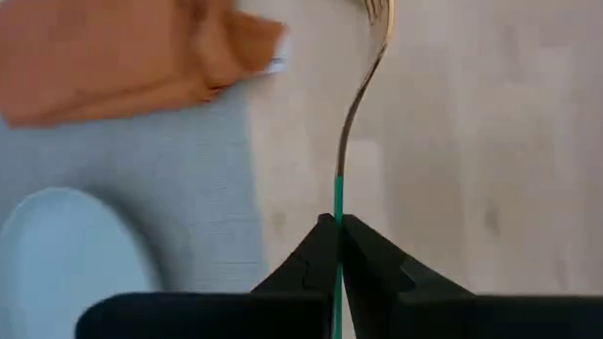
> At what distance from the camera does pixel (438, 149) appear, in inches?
7.1
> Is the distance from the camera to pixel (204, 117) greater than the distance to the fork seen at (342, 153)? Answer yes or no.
Yes
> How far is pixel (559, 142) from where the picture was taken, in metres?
0.160
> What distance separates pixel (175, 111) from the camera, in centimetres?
25.1
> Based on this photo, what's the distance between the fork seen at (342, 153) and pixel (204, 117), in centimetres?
11.1
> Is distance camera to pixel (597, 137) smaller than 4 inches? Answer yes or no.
No
